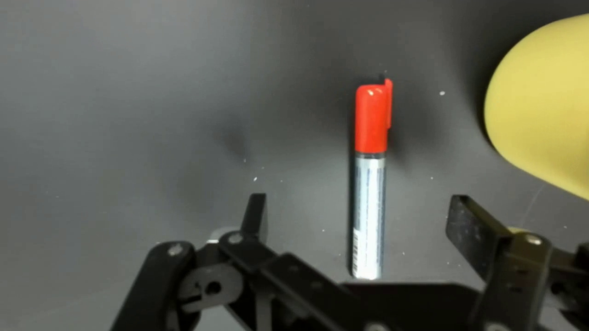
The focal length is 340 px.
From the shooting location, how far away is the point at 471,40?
0.621ft

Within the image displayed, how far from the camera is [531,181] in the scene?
0.711 ft

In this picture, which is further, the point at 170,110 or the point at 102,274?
the point at 102,274

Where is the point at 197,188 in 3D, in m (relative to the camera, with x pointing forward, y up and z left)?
(0.206, -0.013, 0.061)

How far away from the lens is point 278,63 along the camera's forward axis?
187 mm

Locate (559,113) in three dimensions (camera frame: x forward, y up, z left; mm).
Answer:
(139, 22, -108)

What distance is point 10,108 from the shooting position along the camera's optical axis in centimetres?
18.7

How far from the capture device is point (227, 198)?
0.685 ft

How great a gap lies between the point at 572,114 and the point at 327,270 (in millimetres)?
158

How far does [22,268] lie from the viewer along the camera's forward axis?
21.5 centimetres

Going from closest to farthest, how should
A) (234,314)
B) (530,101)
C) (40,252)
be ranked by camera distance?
(234,314)
(530,101)
(40,252)

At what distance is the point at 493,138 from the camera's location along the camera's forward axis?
197mm

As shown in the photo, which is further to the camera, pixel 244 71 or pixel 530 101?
pixel 244 71

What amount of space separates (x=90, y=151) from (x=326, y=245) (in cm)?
15.4

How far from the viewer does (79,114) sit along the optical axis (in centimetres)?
19.0

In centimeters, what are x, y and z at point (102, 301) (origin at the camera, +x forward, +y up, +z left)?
(22.6, -9.0, 13.0)

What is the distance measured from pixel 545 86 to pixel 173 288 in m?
0.169

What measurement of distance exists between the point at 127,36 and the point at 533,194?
26.2 cm

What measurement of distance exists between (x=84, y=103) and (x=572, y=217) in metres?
0.313

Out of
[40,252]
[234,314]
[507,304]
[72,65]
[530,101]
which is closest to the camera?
[507,304]

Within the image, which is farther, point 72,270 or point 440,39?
point 72,270

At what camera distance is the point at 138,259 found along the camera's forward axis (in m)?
0.218

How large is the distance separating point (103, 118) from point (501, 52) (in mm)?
229
